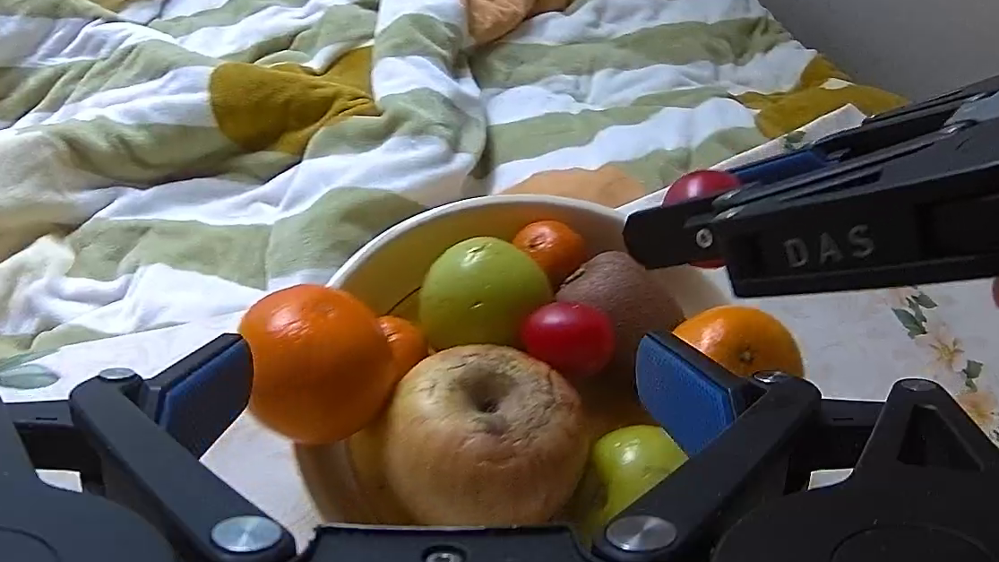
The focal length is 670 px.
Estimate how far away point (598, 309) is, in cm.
24.1
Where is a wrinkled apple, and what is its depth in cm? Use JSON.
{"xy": [486, 433], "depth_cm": 19.3}
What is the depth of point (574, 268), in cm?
28.3
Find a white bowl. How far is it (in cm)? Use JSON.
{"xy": [374, 272], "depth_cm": 27.8}
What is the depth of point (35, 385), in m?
0.260
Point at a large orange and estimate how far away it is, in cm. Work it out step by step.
Pixel: (320, 361)
Endpoints: (309, 285), (331, 442)
Apparent size = √((331 - 309)² + (442 - 285)²) = 159 px
Actual size ≈ 5.2 cm
Depth = focal length · actual size / apparent size = 670 · 5.2 / 159 = 21.9 cm
